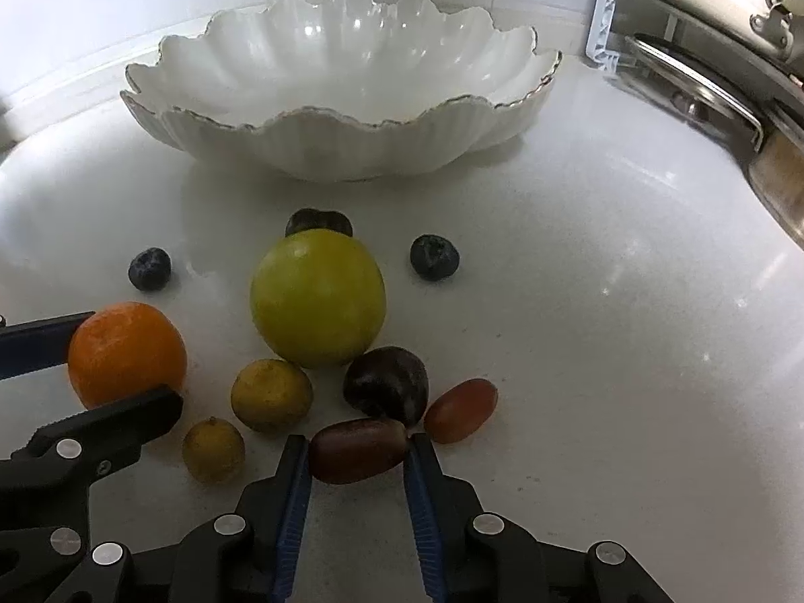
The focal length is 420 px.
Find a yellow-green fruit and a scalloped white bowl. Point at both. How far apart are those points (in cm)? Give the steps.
Yellow-green fruit: pixel (319, 286), depth ≈ 12.8 cm
Scalloped white bowl: pixel (345, 88), depth ≈ 28.7 cm
Gap across the image ≈ 18.0 cm
Depth gap = 28.7 − 12.8 = 15.9 cm
Distance = √(gap across the image² + depth gap²) = √(18.0² + 15.9²) = 24.0 cm
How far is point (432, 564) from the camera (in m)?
0.077
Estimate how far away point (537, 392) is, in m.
0.150
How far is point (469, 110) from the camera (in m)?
0.147
